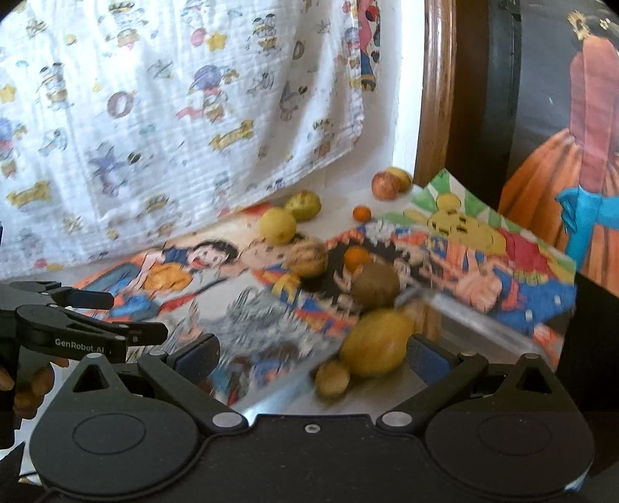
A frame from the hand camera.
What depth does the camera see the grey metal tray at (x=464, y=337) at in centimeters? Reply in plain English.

Judging by eye, the grey metal tray at (x=464, y=337) is 28.1 centimeters from the camera.

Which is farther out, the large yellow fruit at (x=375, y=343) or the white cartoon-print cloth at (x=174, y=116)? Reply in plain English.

Given the large yellow fruit at (x=375, y=343) and the white cartoon-print cloth at (x=174, y=116), the farther one from the lens is the white cartoon-print cloth.

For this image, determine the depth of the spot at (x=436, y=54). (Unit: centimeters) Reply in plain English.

The range from the camera to the spot at (x=436, y=54) is 45.2 centimeters.

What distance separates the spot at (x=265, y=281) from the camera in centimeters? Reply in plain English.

The distance between the lens and the spot at (x=265, y=281) is 35.7 centimeters.

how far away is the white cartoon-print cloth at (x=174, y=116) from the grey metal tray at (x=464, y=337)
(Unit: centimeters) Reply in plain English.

The white cartoon-print cloth at (x=174, y=116) lies at a distance from the grey metal tray at (x=464, y=337) of about 44.4 centimeters.

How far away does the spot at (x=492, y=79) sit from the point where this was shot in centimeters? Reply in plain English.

Judging by eye, the spot at (x=492, y=79) is 54.1 centimeters from the camera.

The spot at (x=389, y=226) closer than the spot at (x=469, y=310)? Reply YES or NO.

NO

